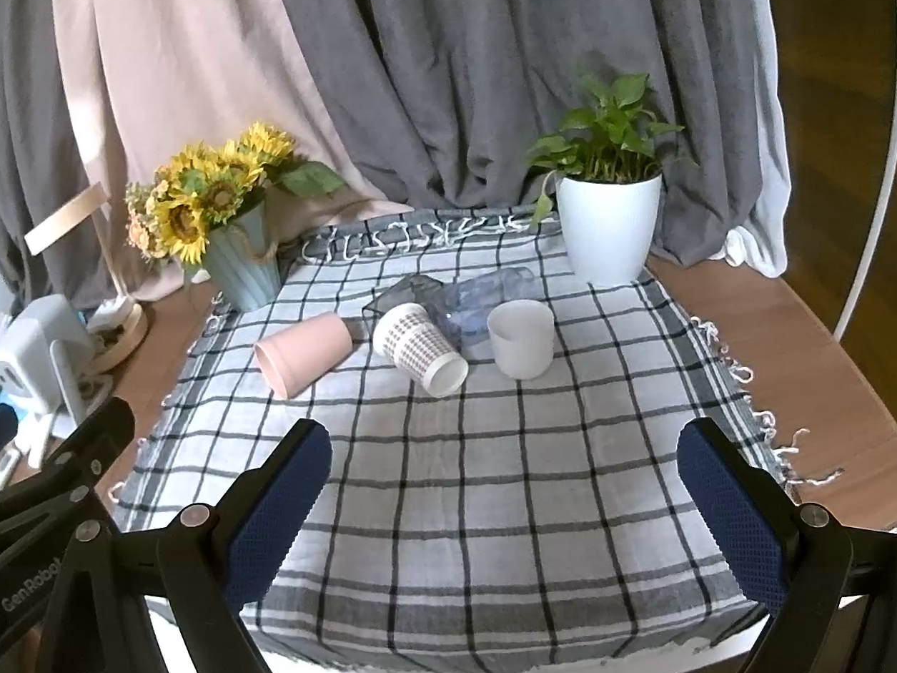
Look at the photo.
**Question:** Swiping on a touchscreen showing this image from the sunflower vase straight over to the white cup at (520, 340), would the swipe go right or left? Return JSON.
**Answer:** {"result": "right"}

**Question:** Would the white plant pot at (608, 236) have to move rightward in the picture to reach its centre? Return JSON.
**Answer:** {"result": "no"}

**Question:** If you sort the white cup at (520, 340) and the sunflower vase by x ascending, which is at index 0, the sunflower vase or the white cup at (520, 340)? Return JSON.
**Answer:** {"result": "the sunflower vase"}

